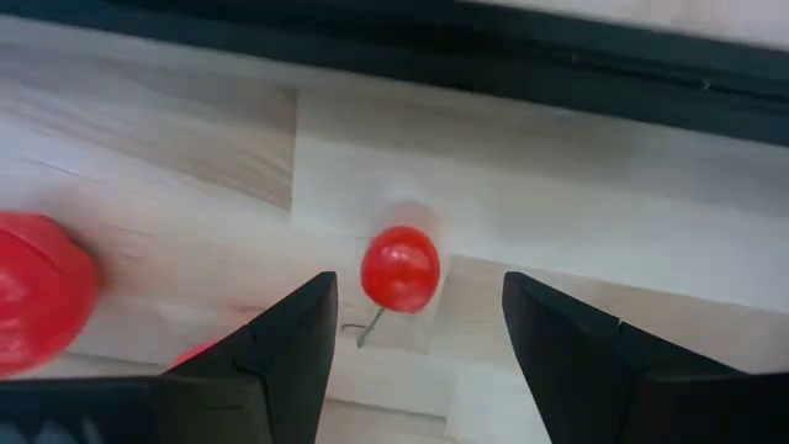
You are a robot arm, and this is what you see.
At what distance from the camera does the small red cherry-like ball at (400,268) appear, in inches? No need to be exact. 5
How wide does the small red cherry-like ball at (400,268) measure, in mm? 24
